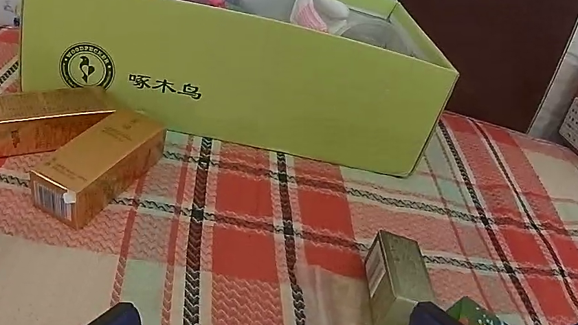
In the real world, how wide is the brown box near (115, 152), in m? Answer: 0.038
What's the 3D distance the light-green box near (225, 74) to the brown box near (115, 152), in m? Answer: 0.090
